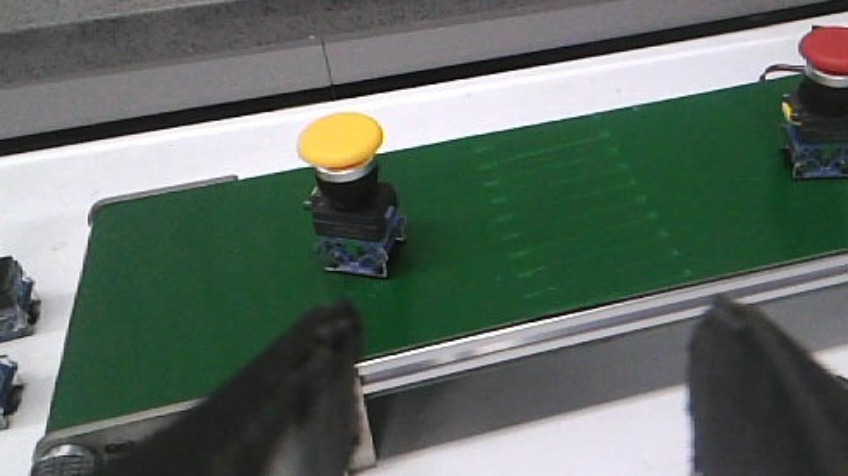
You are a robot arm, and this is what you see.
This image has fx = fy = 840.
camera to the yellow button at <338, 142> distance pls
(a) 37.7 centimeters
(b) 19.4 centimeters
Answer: (a)
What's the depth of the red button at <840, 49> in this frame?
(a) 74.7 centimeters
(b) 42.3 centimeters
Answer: (b)
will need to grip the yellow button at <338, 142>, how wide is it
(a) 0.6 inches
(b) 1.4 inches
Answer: (b)
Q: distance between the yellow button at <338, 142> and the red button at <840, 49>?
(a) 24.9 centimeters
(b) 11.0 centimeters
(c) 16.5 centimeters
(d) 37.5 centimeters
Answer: (a)
